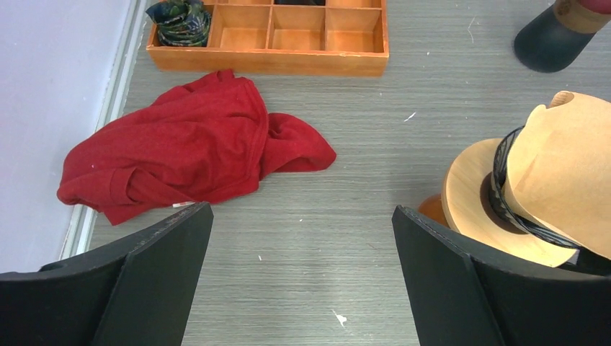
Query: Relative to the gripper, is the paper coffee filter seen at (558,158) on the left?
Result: No.
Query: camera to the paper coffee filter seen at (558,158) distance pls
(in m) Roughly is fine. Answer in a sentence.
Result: The depth is 0.19 m.
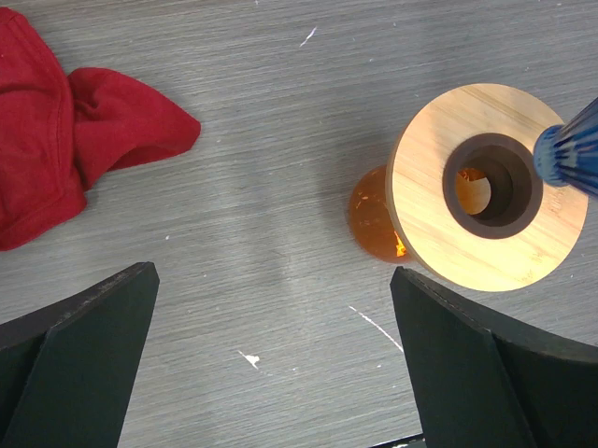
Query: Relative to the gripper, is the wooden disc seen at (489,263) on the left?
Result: No.
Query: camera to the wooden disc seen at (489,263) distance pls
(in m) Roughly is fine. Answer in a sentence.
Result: The depth is 0.22 m.
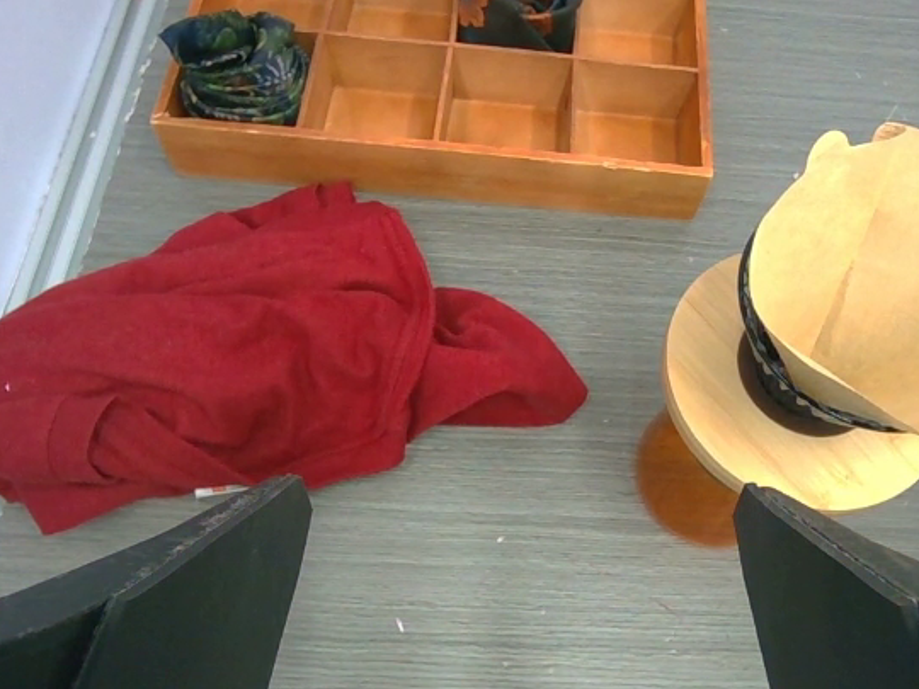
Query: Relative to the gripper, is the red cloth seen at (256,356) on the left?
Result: Yes.
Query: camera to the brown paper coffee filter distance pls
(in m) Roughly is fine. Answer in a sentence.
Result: The depth is 0.27 m.
